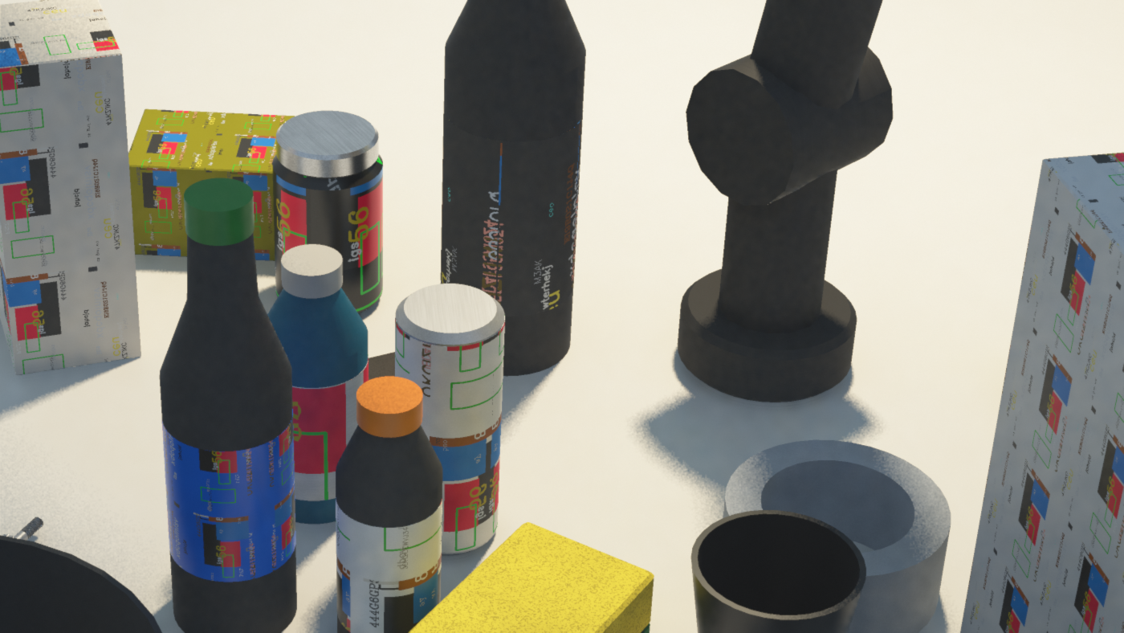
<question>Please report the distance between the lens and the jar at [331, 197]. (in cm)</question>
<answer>131</answer>
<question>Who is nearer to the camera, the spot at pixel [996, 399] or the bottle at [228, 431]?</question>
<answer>bottle at [228, 431]</answer>
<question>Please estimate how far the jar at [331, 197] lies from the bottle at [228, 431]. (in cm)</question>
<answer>29</answer>
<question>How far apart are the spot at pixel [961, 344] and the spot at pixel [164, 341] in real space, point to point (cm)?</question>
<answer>46</answer>
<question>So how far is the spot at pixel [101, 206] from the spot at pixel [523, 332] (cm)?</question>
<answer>24</answer>
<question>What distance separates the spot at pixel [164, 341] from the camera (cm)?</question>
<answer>133</answer>
